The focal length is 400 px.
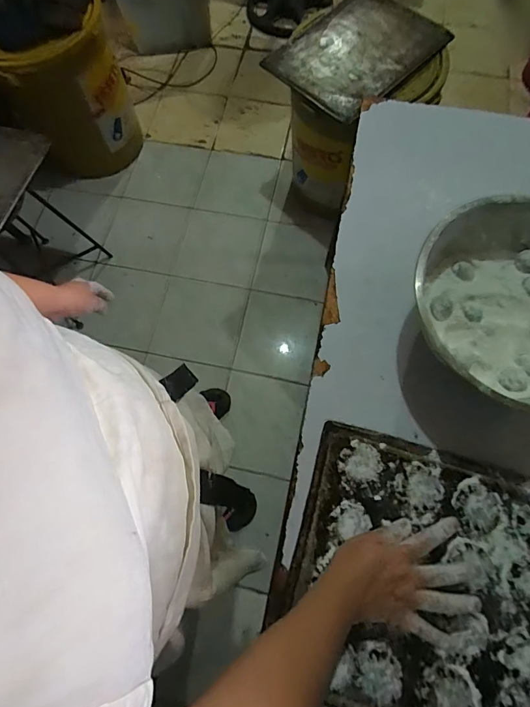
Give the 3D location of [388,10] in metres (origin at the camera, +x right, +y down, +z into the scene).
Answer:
(0.372, -1.032, 1.094)

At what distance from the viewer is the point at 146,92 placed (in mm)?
1608

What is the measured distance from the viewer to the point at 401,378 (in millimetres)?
641

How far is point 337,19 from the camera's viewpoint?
3.506 feet

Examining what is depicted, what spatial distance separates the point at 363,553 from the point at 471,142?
0.74m

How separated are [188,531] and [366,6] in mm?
1440

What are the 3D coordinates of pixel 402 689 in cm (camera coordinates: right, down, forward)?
(16.9, 40.8, 54.2)

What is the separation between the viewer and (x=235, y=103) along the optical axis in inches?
62.53

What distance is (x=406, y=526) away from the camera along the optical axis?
21.16 inches

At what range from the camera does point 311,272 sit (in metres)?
1.42

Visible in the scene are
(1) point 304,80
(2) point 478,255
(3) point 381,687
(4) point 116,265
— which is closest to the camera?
(3) point 381,687

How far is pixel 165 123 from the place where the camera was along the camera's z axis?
1.58 meters

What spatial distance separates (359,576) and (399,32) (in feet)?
4.45

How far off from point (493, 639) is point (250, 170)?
60.63 inches

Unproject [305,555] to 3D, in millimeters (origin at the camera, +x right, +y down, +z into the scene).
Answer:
(55, 271, 580)

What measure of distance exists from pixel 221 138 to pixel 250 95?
0.24 m

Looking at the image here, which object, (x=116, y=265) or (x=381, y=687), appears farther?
(x=116, y=265)

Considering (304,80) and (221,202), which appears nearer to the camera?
(304,80)

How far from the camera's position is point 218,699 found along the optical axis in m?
0.34

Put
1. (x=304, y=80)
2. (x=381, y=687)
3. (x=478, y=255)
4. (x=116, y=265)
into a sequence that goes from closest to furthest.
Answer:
(x=381, y=687) < (x=478, y=255) < (x=304, y=80) < (x=116, y=265)

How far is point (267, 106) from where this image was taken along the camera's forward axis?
5.215ft

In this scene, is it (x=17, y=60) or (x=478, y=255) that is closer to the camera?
(x=478, y=255)

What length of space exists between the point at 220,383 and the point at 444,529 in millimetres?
927
